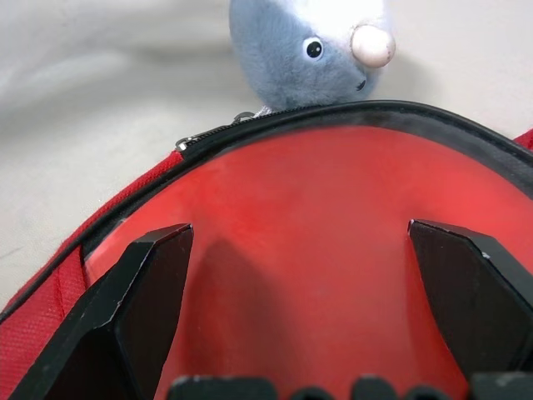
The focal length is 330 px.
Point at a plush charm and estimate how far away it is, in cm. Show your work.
Pixel: (306, 52)
Endpoints: (237, 57), (392, 57)
Size in the image = 392 − 237 = 155 px
True size ≈ 6.7 cm
Depth = focal length × true size / size in the image = 330 × 6.7 / 155 = 14.3 cm
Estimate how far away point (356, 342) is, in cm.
9.1
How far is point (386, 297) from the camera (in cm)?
9.7
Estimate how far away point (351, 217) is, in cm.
11.1
